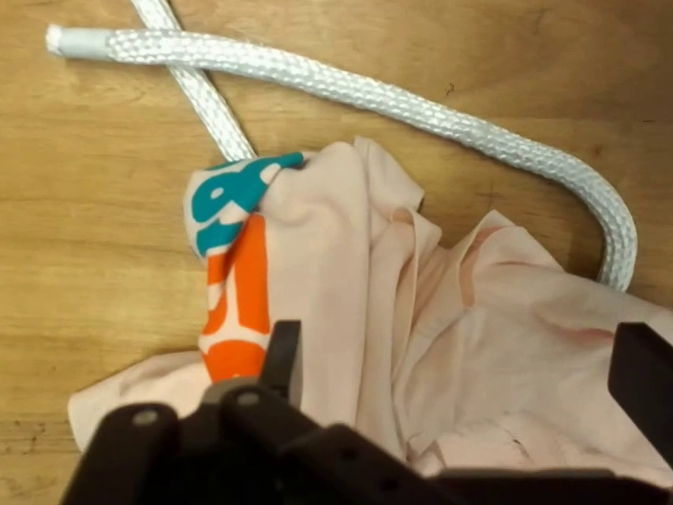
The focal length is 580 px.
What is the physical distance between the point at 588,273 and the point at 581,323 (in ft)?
0.130

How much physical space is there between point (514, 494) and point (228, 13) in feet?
0.770

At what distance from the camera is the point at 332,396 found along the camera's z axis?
21.2 cm

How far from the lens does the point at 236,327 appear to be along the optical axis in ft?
0.701

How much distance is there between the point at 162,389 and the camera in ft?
0.877

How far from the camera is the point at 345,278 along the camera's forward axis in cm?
21.9

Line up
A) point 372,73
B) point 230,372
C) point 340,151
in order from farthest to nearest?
1. point 372,73
2. point 340,151
3. point 230,372

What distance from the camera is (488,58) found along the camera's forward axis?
0.843 feet

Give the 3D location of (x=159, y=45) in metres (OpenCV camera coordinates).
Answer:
(-0.075, -0.088, 0.249)

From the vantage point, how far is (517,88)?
0.850ft

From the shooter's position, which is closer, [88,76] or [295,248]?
[295,248]

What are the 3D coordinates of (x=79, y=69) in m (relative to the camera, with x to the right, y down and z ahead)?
(-0.116, -0.083, 0.266)

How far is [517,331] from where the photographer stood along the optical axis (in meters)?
0.241

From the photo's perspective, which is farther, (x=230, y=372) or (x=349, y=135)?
(x=349, y=135)

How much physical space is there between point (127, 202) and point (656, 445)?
235 mm

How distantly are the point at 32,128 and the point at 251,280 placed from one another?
139 millimetres

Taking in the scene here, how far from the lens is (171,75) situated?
0.869 ft
